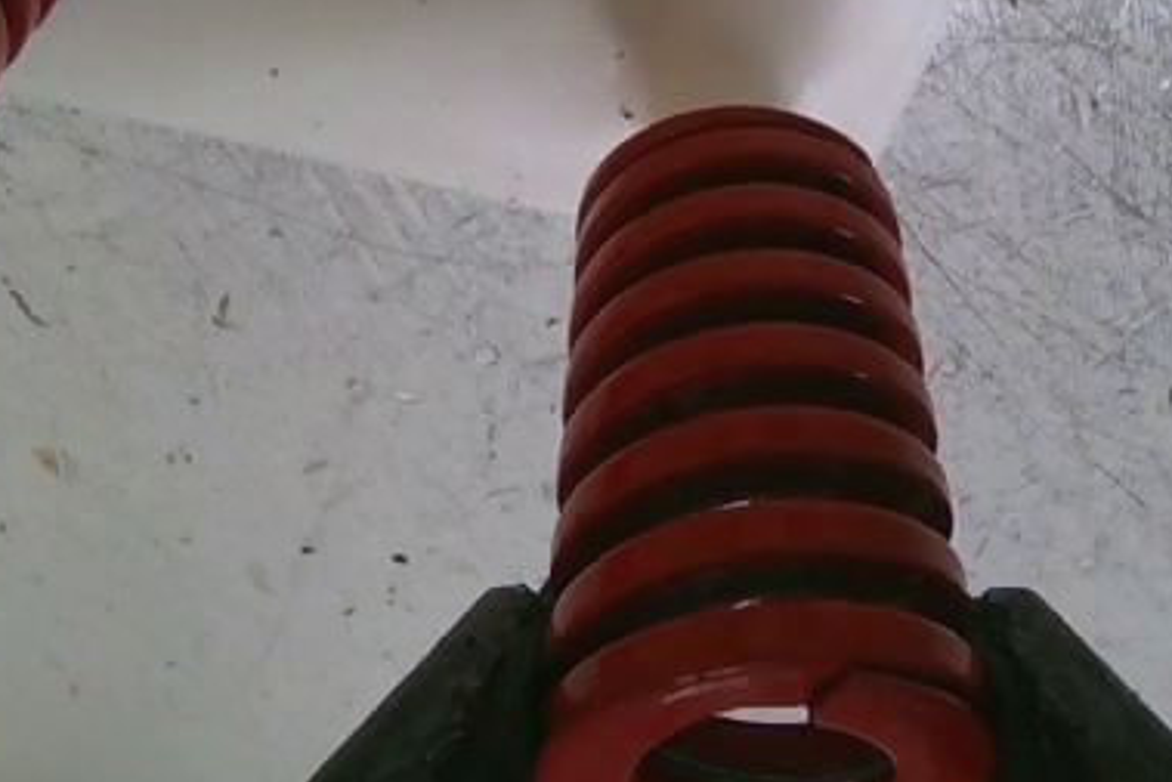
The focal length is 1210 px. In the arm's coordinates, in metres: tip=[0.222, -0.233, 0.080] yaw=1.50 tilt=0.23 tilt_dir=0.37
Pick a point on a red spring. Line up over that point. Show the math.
Red spring: pixel (765, 693)
Where the gripper would land: (777, 655)
Gap right in the picture ≈ -0.002 m
Gap up in the picture ≈ 0.015 m (measured parallel to the ground, though from here the point appears below the landing spot)
Picture right, in the arm's axes = (cos(yaw), sin(yaw)) = (cos(1.50), sin(1.50)) = (0.071, 0.997)
Picture up, in the arm's axes = (-sin(yaw), cos(yaw)) = (-0.997, 0.071)
Move = gap right * picture right + gap up * picture up = -0.002 * (0.071, 0.997) + 0.015 * (-0.997, 0.071) = (-0.015, -0.001) m
New position = tip + move = (0.222, -0.233) + (-0.015, -0.001) = (0.207, -0.234) m
Distance to move = sqrt((-0.015)^2 + (-0.001)^2) = 0.015 m
Lined up before the move (within 0.02 m)? 0.015 < 0.02, so yes
